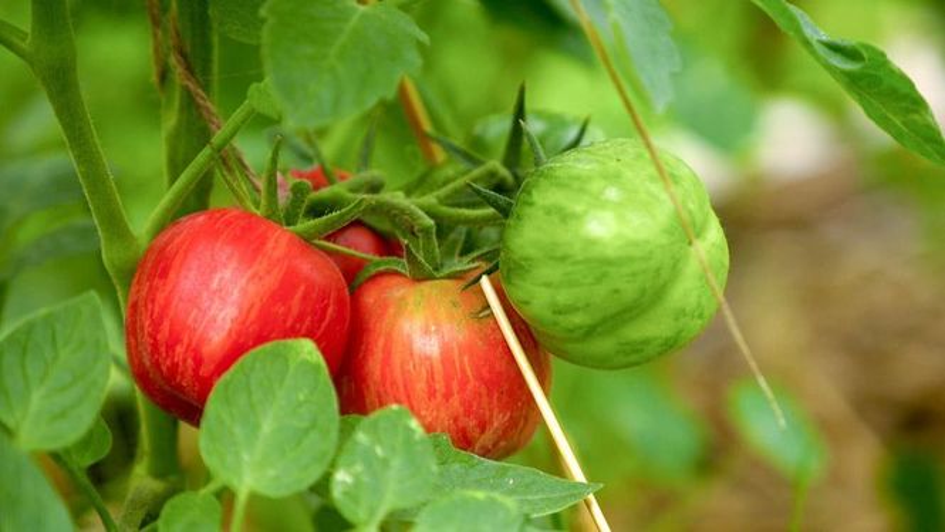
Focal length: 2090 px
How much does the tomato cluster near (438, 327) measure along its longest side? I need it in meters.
~0.158 m
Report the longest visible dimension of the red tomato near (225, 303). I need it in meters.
~0.057 m
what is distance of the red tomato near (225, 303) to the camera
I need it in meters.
~0.536 m
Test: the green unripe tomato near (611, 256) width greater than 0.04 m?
Yes
